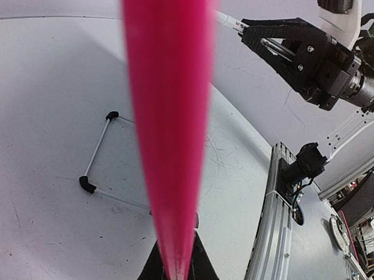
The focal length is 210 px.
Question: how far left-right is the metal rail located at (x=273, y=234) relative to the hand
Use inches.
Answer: right by 7.7

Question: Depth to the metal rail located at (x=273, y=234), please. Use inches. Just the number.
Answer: 15.1

